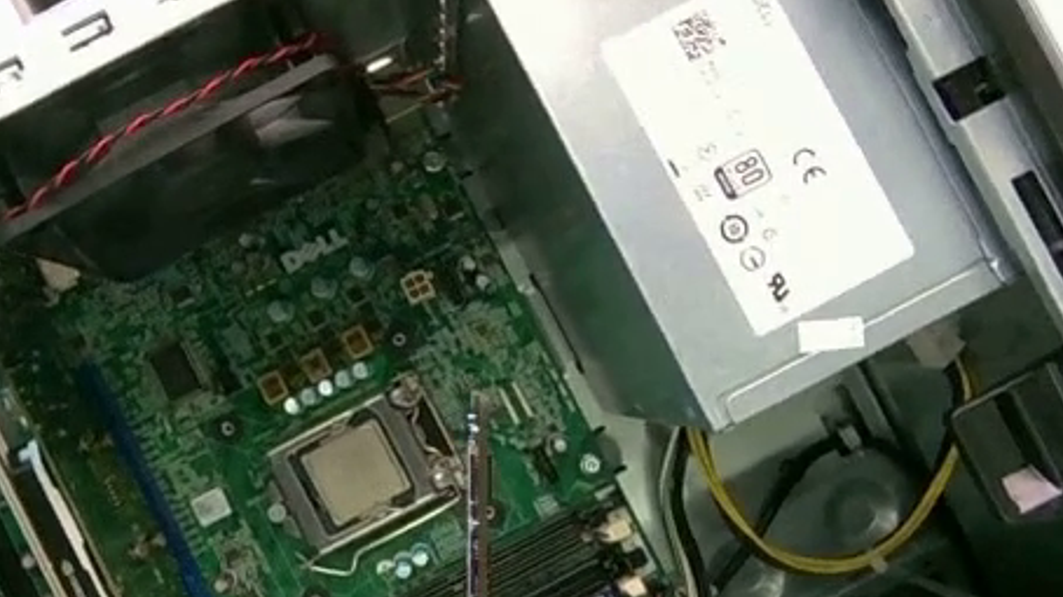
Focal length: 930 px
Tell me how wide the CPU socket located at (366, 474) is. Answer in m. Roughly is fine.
roughly 0.07m
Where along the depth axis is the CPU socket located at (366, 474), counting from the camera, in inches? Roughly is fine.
roughly 14in
